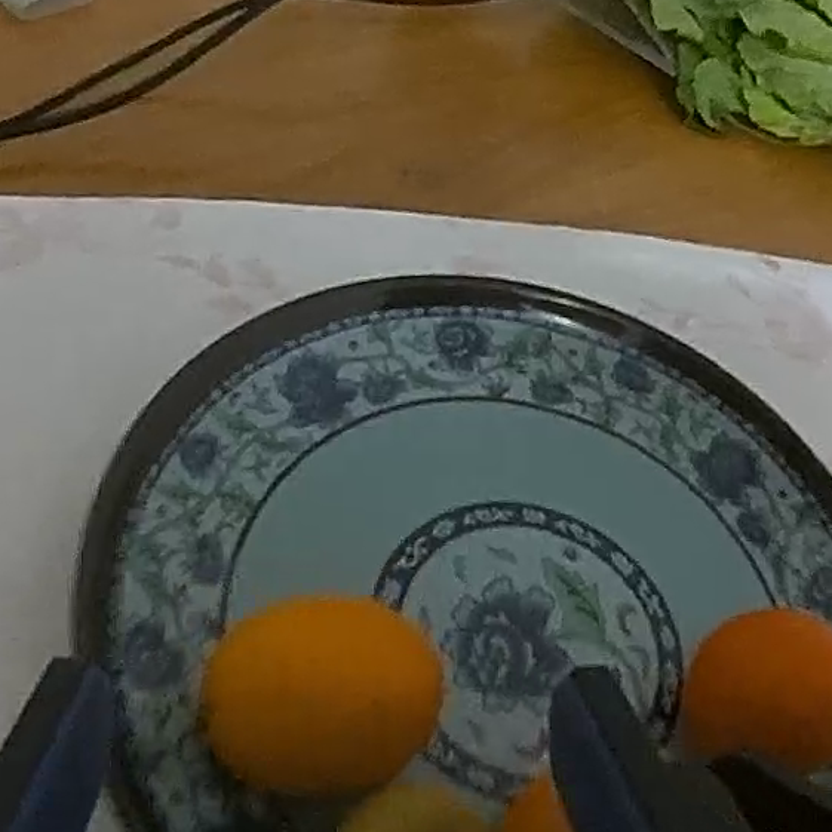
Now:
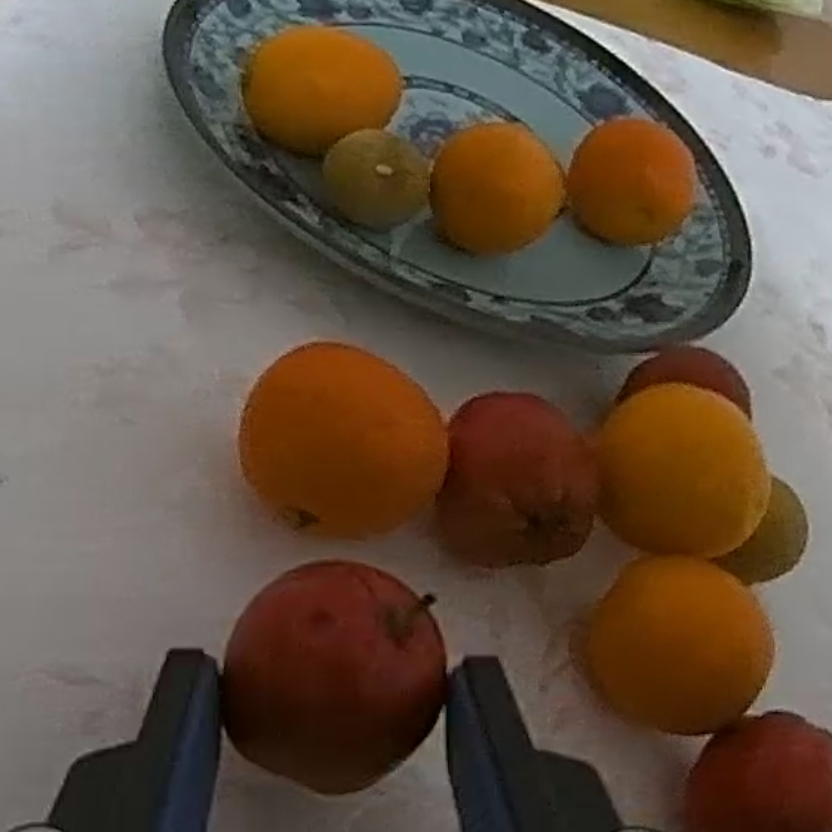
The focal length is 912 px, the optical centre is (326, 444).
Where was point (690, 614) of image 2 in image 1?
out of view
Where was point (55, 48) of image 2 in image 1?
out of view
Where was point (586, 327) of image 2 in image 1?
out of view
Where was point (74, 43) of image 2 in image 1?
out of view
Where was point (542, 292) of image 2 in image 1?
out of view
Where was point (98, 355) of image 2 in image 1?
out of view
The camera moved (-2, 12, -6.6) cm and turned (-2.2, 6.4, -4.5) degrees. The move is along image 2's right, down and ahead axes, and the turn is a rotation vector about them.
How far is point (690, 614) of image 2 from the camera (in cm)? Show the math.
Same point in image 1: out of view, so can't triangulate
Estimated depth ≈ 14.4 cm
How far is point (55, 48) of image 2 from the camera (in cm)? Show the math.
Same point in image 1: out of view, so can't triangulate
Estimated depth ≈ 22.6 cm
